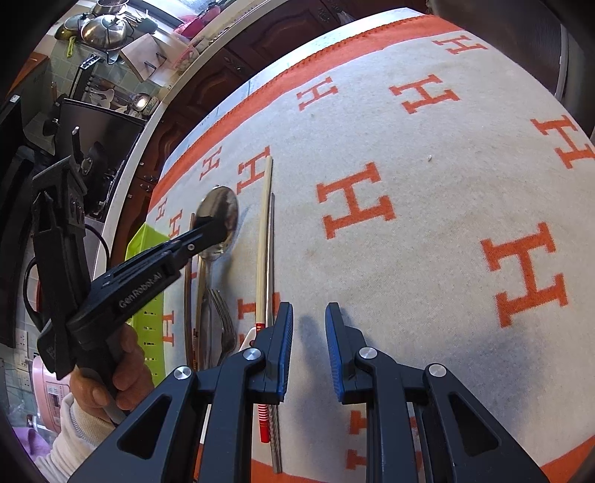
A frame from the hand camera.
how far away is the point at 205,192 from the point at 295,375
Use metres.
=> About 0.241 metres apart.
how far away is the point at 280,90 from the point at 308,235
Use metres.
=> About 0.224 metres apart.
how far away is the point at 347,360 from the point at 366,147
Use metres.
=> About 0.139 metres apart.
